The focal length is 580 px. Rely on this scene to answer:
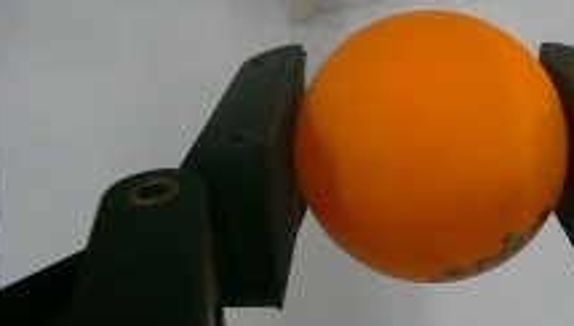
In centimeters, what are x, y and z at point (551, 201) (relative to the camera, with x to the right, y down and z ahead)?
(4.1, 0.6, 8.5)

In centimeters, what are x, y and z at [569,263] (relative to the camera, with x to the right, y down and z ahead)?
(12.1, 4.3, 23.7)

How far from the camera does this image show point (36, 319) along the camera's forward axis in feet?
0.25

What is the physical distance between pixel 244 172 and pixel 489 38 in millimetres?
45

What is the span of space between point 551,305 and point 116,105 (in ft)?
0.72

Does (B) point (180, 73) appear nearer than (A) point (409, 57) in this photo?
No

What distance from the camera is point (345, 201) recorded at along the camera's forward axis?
8.8cm

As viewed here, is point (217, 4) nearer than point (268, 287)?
No

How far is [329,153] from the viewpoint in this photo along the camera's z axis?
0.09 m

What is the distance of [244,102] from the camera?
0.09 m

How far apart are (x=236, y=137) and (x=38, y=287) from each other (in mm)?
29

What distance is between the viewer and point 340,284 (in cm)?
26.3

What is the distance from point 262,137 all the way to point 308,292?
0.20 metres

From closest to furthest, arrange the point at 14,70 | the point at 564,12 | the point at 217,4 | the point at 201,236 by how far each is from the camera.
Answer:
the point at 201,236 < the point at 564,12 < the point at 217,4 < the point at 14,70

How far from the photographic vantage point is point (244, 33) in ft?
0.92

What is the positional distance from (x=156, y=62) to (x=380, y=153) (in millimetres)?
224

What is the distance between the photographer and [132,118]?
0.956 feet

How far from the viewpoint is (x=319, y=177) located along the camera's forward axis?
0.09 metres

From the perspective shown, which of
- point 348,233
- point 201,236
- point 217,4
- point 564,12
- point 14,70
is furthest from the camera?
point 14,70

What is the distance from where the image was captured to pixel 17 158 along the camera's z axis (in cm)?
30.5

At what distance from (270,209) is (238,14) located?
0.21 m

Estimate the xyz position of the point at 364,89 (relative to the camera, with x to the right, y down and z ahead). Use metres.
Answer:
(0.012, -0.011, 0.088)

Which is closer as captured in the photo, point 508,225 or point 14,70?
point 508,225
